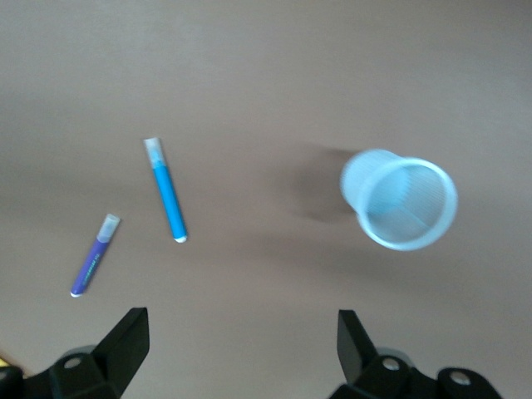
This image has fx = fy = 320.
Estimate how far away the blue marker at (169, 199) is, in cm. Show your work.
Physical size ≈ 13.4 cm
Endpoints: (151, 138), (182, 242)
Apparent size = sqrt((182 - 151)^2 + (242 - 138)^2) = 109 px
Depth = focal length * physical size / apparent size = 320 * 13.4 / 109 = 39.3 cm
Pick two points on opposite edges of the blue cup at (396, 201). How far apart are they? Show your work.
Physical size ≈ 8.6 cm
Endpoints: (385, 245), (407, 158)
Apparent size = sqrt((407 - 385)^2 + (245 - 158)^2) = 90 px
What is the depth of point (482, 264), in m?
0.426
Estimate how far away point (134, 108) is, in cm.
37.4
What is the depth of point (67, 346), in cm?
47.0
